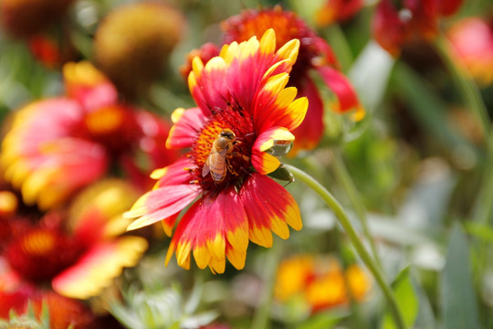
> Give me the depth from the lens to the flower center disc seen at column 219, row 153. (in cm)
about 23.9 cm
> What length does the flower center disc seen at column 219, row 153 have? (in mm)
about 24 mm
